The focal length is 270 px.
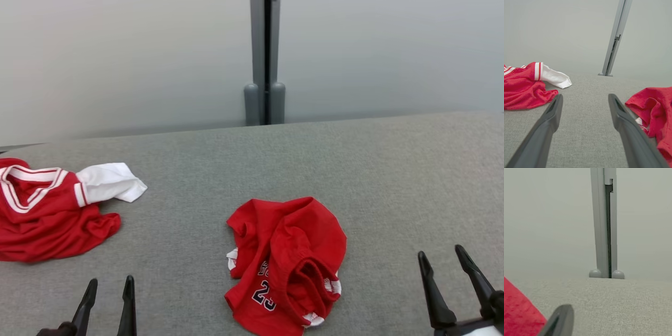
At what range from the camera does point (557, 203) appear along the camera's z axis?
81.8 cm

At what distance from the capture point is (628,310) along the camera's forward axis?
365mm

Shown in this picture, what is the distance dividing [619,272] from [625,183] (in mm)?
265

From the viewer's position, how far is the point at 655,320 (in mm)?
337

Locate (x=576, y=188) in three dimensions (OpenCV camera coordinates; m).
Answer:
(-0.030, -0.174, 0.792)

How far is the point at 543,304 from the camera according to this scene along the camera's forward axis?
39.1 cm

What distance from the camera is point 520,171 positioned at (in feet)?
2.66

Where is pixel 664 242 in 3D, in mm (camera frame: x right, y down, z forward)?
(222, -29, 784)

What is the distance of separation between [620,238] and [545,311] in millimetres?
487

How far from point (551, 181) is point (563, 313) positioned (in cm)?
74.0

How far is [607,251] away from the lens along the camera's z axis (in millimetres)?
841

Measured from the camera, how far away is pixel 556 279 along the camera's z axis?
1.611ft

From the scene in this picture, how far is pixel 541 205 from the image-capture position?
83.2cm

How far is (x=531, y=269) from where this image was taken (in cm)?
90.6

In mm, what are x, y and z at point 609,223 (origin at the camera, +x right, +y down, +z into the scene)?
(65, -82, 821)
